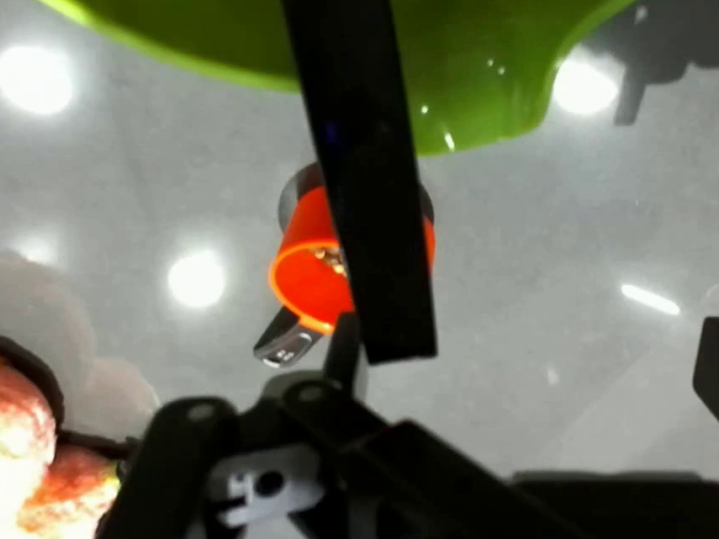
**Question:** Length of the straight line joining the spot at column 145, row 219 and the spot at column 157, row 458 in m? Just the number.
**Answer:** 0.191

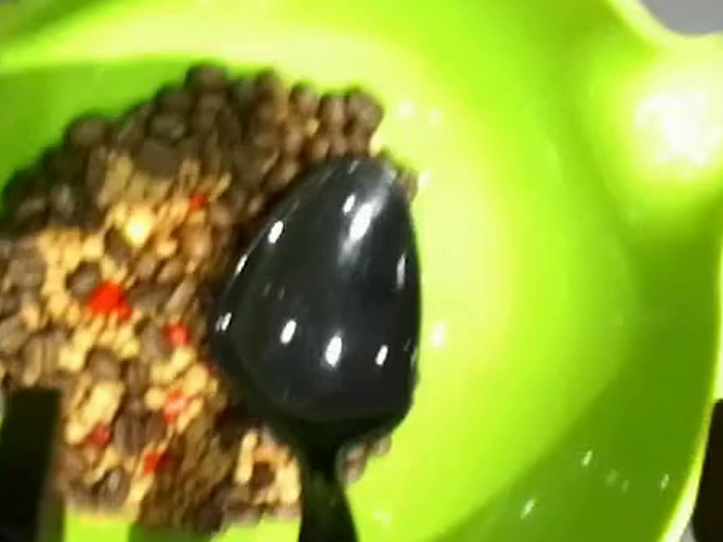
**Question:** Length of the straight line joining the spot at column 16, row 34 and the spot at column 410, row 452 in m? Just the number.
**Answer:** 0.154

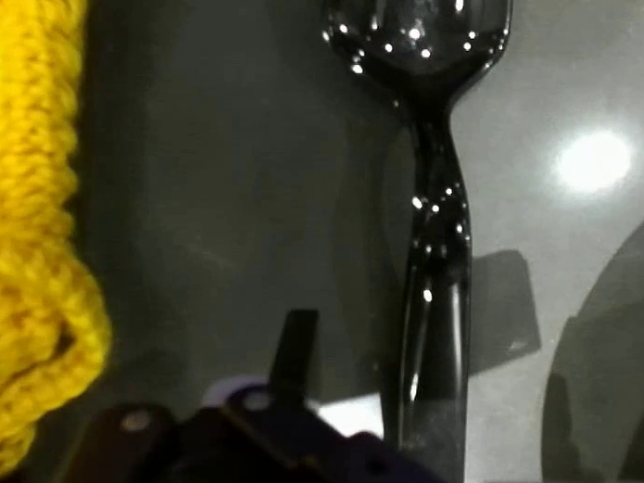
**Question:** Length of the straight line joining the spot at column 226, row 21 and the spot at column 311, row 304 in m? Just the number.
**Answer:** 0.086

